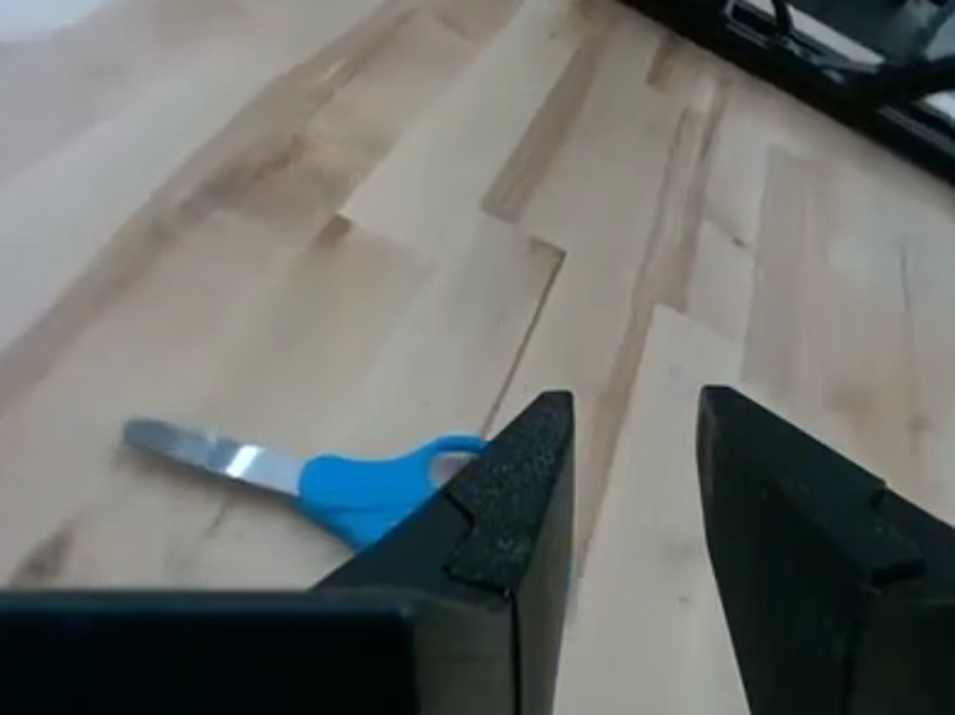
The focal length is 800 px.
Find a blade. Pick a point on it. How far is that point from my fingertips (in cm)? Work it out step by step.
Where the fingertips would meet: pixel (639, 421), depth ~ 11.0 cm
Blade: pixel (246, 461), depth ~ 21.9 cm
Ahead = object depth - fingertip depth = 21.9 - 11.0 = 10.9 cm
Right of the fingertips ~ -9.9 cm
Down from the fingertips ~ 3.1 cm
Straight-line distance = sqrt(ahead**2 + right**2 + down**2) = sqrt(10.9**2 + (-9.9)**2 + 3.1**2) = 15.0 cm
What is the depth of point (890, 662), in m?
0.057
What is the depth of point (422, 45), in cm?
40.6
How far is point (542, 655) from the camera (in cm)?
7.2
